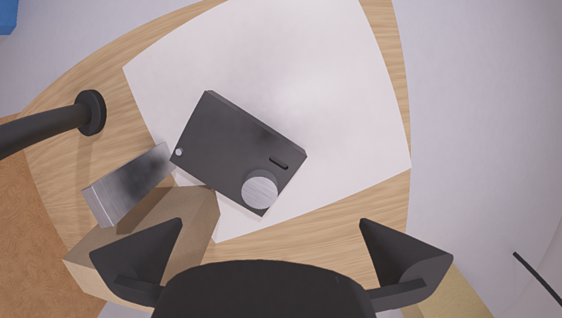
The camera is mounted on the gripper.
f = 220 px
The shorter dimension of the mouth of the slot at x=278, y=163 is 0.9 cm.
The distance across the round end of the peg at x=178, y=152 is 1.0 cm.
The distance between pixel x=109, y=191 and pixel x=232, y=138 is 17.6 cm.
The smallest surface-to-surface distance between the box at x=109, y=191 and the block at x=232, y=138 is 1.3 cm.
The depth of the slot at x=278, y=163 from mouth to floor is 1.1 cm.
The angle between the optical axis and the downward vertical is 18°.
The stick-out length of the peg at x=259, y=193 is 2.7 cm.
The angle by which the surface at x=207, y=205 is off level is 90°.
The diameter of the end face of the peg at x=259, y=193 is 5.0 cm.
